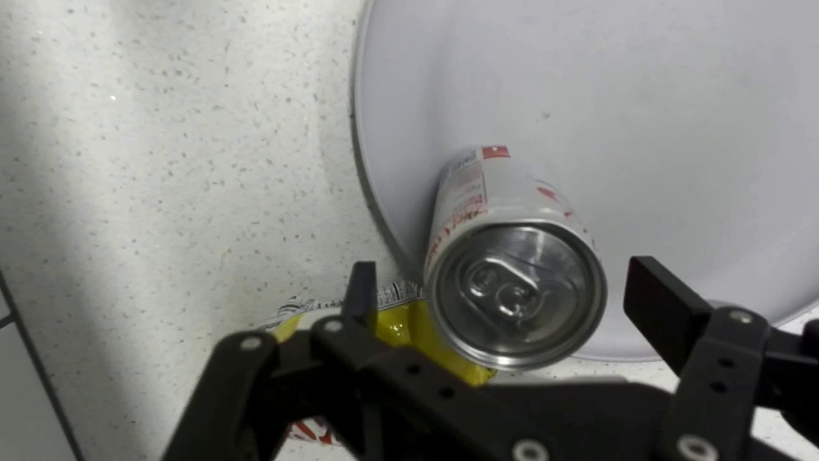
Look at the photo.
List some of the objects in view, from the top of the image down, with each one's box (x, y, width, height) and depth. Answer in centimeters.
gray plate: [355, 0, 464, 360], 22.1 cm
white soda can: [424, 145, 183, 225], 14.6 cm
yellow snack bag: [260, 281, 236, 163], 23.8 cm

